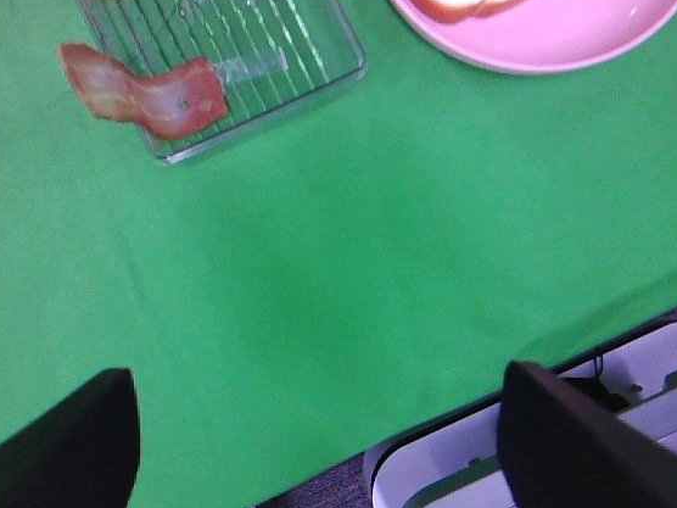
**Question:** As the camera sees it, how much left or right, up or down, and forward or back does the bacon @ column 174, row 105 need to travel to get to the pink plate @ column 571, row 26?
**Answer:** Right by 252 millimeters / up by 53 millimeters / forward by 13 millimeters

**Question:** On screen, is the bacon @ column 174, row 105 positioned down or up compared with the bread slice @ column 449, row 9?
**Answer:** Down

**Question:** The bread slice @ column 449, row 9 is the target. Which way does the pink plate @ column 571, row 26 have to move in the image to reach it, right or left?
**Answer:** Left

